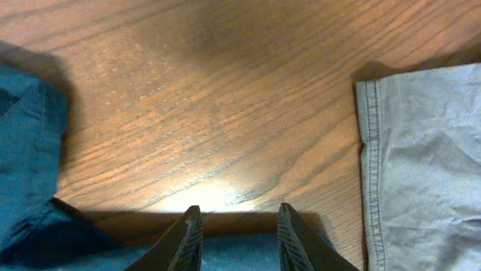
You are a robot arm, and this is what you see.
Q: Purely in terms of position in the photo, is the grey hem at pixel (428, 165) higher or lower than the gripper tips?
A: higher
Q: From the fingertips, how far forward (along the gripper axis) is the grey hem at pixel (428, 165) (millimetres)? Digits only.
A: 116
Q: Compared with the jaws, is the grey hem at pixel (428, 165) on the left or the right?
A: right
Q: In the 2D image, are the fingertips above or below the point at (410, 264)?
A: above
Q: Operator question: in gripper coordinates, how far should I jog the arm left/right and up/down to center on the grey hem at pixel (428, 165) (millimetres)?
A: 171 to the right, 45 down
